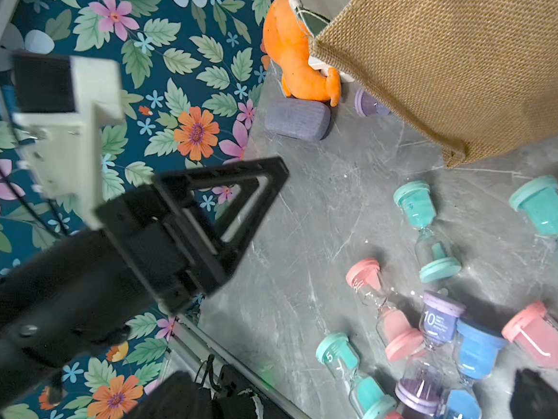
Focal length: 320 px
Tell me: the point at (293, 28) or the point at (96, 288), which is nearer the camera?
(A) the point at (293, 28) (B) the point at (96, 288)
B
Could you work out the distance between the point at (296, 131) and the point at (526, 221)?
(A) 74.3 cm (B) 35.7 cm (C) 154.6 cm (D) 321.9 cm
B
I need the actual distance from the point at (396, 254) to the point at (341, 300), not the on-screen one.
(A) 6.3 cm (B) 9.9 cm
B
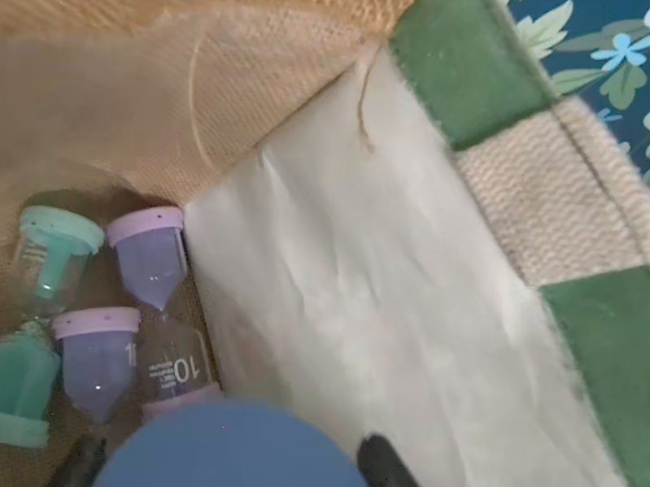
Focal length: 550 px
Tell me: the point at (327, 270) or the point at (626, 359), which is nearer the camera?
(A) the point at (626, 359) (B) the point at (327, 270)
A
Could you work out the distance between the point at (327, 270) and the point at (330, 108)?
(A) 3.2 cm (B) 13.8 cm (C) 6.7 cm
C
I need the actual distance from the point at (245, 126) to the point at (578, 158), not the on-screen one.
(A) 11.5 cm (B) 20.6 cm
A
